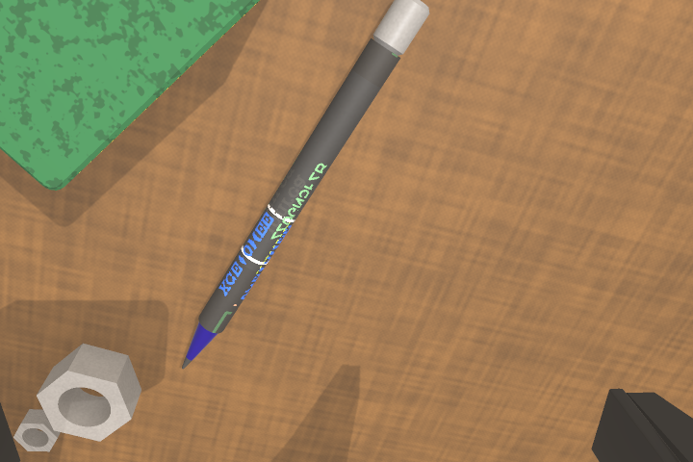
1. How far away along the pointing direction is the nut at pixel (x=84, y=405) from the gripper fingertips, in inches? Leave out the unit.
2.8
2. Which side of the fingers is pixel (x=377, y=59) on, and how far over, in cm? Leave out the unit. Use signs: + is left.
-1.8
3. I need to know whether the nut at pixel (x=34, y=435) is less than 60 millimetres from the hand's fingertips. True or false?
false
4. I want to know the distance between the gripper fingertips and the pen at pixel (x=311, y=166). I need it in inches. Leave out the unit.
2.8
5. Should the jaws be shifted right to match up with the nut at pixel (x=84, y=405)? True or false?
false
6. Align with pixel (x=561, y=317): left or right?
right
